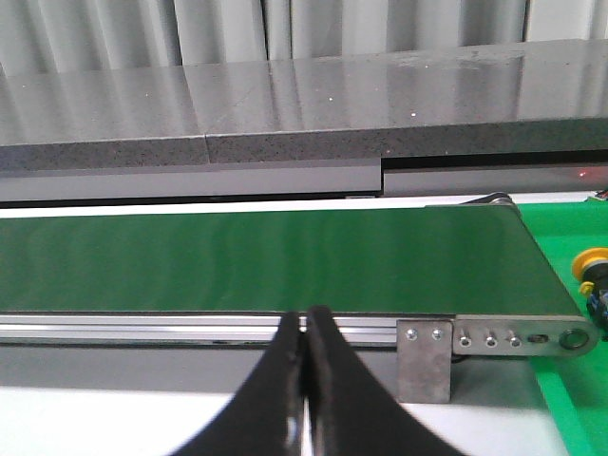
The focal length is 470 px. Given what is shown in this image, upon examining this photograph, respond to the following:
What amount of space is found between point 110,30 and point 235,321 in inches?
43.61

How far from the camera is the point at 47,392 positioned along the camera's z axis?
353 mm

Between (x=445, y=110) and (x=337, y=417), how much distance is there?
1.915 ft

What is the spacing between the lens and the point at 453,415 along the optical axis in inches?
12.04

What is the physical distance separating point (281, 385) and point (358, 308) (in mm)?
227

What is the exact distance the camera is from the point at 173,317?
0.31 m

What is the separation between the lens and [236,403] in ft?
0.24

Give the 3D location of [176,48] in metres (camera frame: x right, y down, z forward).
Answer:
(-0.317, -0.427, 1.197)

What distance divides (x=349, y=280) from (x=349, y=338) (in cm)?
4.3

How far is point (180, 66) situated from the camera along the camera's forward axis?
1.13 m

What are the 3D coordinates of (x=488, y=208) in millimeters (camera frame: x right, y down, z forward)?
(162, -7, 405)

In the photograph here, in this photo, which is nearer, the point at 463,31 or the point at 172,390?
the point at 172,390

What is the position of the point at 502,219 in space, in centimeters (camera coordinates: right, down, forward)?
(16.5, 0.2, 38.6)

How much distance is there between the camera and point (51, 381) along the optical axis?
362 mm

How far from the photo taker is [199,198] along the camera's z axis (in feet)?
2.12

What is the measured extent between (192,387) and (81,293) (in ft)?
0.35

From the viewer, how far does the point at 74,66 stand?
4.080 feet

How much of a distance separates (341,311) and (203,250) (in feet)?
0.46

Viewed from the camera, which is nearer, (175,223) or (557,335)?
(557,335)

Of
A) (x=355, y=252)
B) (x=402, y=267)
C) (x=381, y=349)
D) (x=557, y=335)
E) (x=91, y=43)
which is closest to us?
(x=557, y=335)

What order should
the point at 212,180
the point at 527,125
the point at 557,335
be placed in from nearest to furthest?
the point at 557,335, the point at 527,125, the point at 212,180

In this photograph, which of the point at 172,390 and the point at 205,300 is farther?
the point at 172,390

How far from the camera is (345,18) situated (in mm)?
1132
